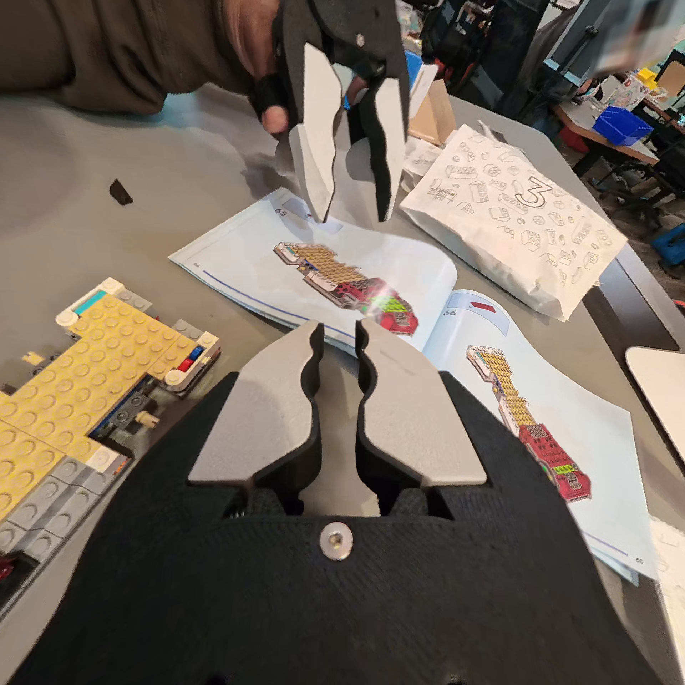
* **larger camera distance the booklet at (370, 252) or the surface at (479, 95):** surface at (479, 95)
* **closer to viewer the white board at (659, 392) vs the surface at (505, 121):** white board at (659, 392)
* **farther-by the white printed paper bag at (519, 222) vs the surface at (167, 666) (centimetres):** 23
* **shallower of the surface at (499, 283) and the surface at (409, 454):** surface at (409, 454)
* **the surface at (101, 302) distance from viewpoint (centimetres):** 14
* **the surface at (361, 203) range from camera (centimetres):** 29
